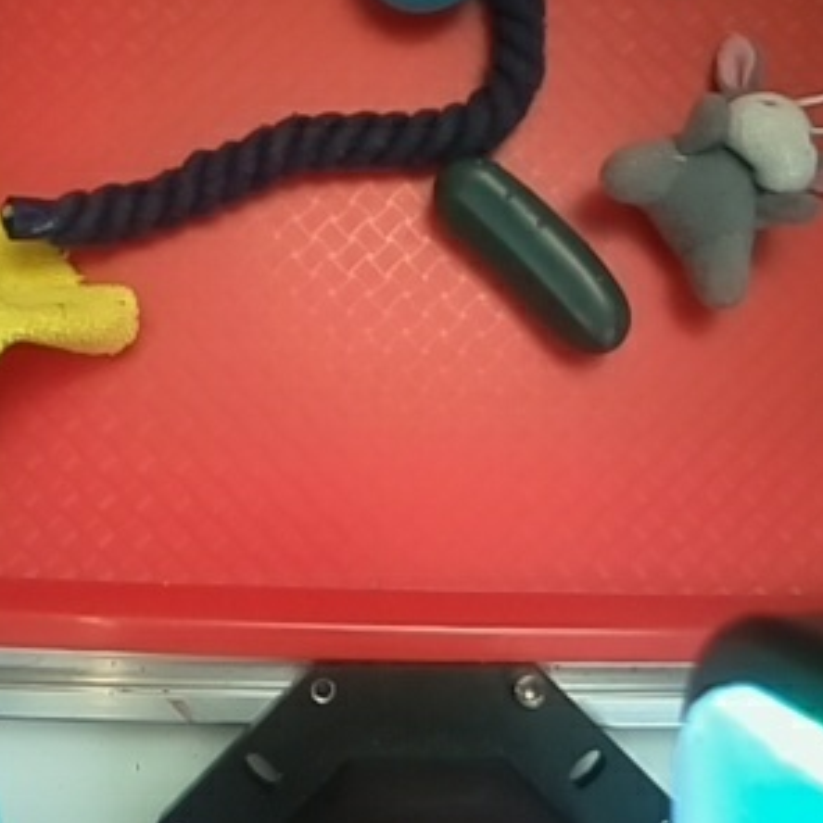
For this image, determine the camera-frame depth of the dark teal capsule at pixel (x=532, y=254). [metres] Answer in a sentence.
The camera is separated from the dark teal capsule at pixel (x=532, y=254) by 0.270 metres.

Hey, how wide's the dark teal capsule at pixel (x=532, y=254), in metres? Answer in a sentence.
The span of the dark teal capsule at pixel (x=532, y=254) from edge to edge is 0.024 metres.

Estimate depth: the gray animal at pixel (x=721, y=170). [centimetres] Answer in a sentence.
Along the camera's viewing axis, the gray animal at pixel (x=721, y=170) is 26.4 centimetres out.

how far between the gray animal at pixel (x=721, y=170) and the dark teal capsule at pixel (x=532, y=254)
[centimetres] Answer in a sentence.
Taking depth into account, the gray animal at pixel (x=721, y=170) and the dark teal capsule at pixel (x=532, y=254) are 6.0 centimetres apart.

